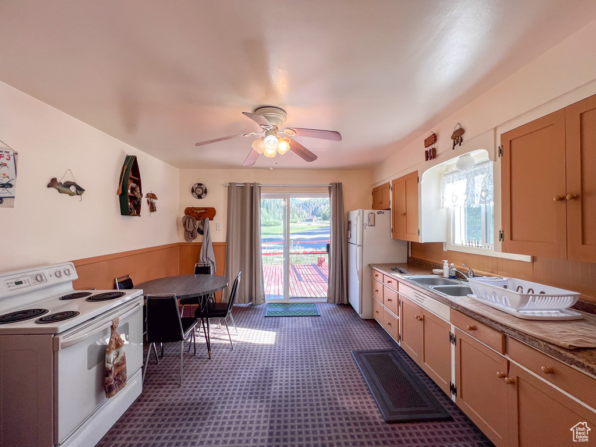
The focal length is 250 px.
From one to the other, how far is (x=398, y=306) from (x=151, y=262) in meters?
3.40

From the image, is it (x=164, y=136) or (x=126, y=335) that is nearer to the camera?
(x=126, y=335)

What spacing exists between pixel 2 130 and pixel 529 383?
3633 mm

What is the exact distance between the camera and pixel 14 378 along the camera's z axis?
1.41m

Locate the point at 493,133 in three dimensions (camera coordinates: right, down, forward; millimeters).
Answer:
(1527, -701, 1960)

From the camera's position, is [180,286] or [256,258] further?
[256,258]

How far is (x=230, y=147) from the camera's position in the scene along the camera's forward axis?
3309 millimetres

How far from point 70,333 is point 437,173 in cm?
364

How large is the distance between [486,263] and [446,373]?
1079mm

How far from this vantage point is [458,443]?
1716 millimetres

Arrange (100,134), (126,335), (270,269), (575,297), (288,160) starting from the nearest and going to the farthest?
(575,297) → (126,335) → (100,134) → (288,160) → (270,269)

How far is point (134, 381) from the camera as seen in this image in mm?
2113

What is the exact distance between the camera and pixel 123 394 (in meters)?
1.95

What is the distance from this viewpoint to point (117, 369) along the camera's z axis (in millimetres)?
1787

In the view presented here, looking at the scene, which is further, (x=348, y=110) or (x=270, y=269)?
(x=270, y=269)

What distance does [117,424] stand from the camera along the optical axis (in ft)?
6.21

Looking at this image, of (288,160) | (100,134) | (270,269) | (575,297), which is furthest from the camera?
(270,269)

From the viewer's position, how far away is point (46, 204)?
6.86 ft

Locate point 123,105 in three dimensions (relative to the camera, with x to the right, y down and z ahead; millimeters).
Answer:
(-1477, -1000, 2123)

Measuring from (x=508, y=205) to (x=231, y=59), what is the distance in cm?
209

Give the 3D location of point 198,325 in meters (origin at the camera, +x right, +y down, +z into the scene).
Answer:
(-1.45, 1.49, 3.68)

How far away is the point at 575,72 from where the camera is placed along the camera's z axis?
1.39 m

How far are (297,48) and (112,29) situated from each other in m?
0.96
